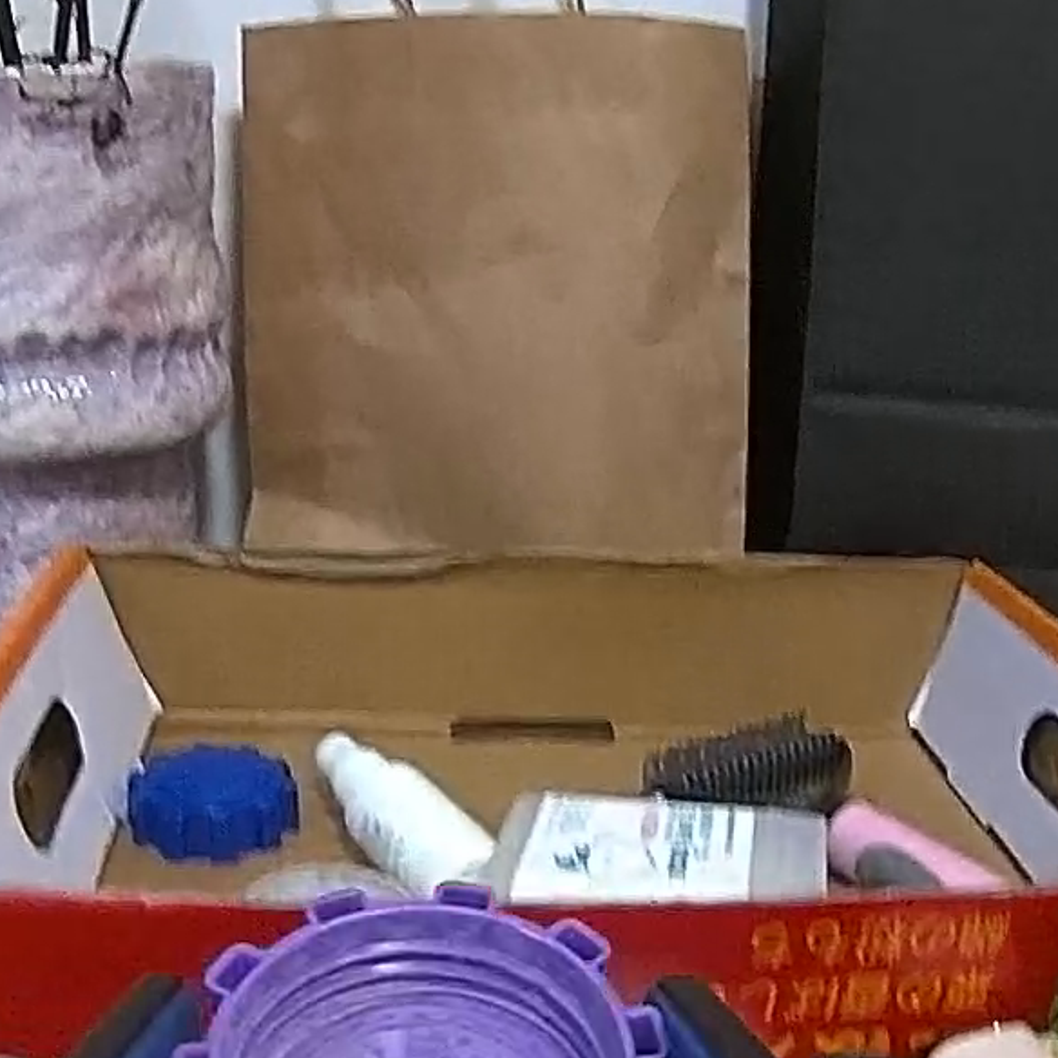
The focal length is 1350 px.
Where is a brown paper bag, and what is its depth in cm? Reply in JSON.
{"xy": [497, 279], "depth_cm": 50.8}
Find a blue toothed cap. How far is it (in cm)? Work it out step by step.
Location: (211, 805)
Opposite edges: (127, 803), (298, 803)
Size in the image = 298 − 127 = 171 px
True size ≈ 5.2 cm
Depth = focal length × true size ÷ size in the image = 1350 × 5.2 ÷ 171 = 41.1 cm
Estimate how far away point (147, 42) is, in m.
0.54
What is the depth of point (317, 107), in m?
0.51
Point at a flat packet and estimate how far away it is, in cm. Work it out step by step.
Location: (662, 854)
Opposite edges: (496, 848), (827, 860)
Size in the image = √((827 − 496)² + (860 − 848)²) = 331 px
True size ≈ 8.2 cm
Depth = focal length × true size ÷ size in the image = 1350 × 8.2 ÷ 331 = 33.4 cm
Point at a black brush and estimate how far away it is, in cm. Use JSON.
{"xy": [750, 763], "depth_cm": 42.5}
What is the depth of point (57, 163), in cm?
43.7
